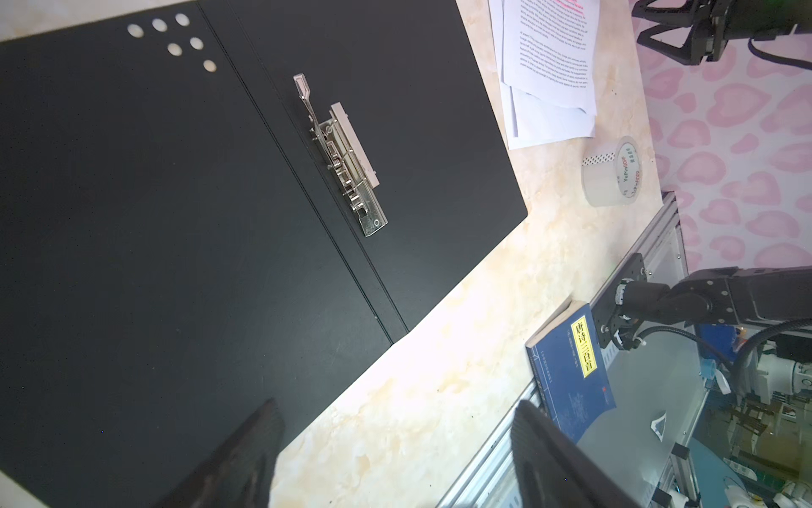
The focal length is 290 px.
If this photo were mirrored by mistake, on which side of the metal clip would the blue book appear, left or right?
1: right
2: left
Answer: 2
Which way could the metal clip slide in the image and risk hitting the blue book, left or right?
1: left
2: right
Answer: 2
A robot reported the metal clip as the less distant object compared with the blue book. Was that report accurate?
1: no
2: yes
Answer: 2
